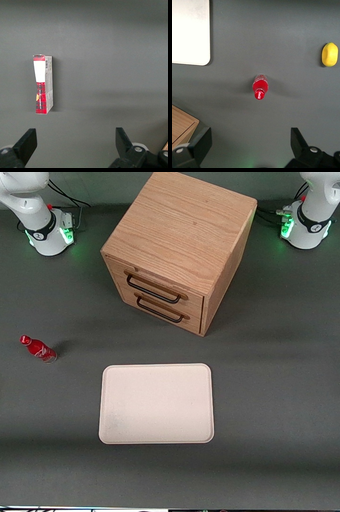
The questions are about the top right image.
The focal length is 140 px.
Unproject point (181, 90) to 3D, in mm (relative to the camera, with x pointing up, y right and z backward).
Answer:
(-28, -327, -591)

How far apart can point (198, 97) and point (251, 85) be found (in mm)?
244

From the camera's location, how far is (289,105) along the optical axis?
57.7 centimetres

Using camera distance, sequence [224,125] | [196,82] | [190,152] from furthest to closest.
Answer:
[224,125]
[196,82]
[190,152]

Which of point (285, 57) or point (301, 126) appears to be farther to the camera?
point (301, 126)

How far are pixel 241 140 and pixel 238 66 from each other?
350mm

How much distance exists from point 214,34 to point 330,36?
17.28 inches

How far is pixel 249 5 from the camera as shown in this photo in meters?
0.486

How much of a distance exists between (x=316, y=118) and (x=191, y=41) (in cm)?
61.5

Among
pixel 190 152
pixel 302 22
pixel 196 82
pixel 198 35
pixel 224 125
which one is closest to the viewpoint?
pixel 190 152

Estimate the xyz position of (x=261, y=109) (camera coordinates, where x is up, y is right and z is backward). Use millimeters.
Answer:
(-111, 25, -589)

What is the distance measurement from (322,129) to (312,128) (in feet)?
0.151

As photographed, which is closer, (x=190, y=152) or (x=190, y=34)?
(x=190, y=152)

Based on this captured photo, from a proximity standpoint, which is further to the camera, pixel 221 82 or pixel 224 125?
pixel 224 125

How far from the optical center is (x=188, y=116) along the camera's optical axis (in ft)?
1.984

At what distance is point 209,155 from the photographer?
674 mm

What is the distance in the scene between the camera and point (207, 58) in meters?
0.543

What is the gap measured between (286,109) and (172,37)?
549 mm

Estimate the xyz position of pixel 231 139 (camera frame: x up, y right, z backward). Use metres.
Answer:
(-0.264, -0.115, -0.639)

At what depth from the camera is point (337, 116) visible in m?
0.576

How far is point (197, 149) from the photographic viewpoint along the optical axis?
0.364ft

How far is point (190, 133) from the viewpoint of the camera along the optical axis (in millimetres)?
559

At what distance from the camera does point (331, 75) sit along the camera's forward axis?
0.533 meters
